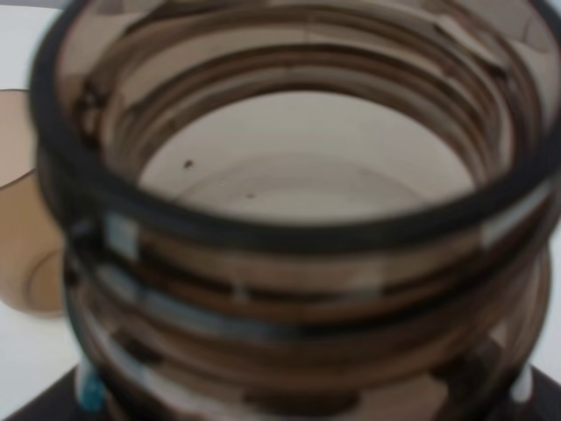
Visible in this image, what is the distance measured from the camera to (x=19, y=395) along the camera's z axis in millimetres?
261

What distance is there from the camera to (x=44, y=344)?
0.918 ft

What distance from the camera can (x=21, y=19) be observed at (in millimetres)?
452

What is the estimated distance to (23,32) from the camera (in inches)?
17.37

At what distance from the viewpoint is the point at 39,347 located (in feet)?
0.913

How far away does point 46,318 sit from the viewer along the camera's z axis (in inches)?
11.32
